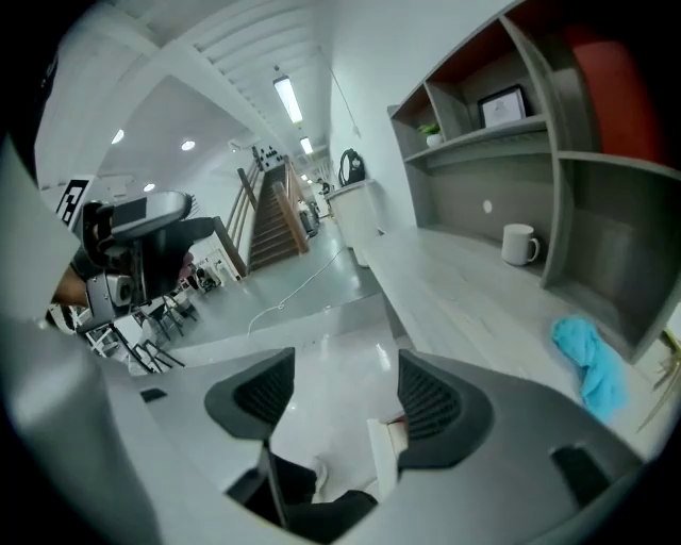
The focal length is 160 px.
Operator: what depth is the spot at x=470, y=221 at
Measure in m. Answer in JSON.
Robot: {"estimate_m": 0.5}
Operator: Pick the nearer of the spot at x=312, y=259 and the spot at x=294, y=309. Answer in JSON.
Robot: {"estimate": "spot at x=294, y=309"}
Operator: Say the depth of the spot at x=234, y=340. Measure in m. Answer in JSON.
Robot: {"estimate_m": 1.2}
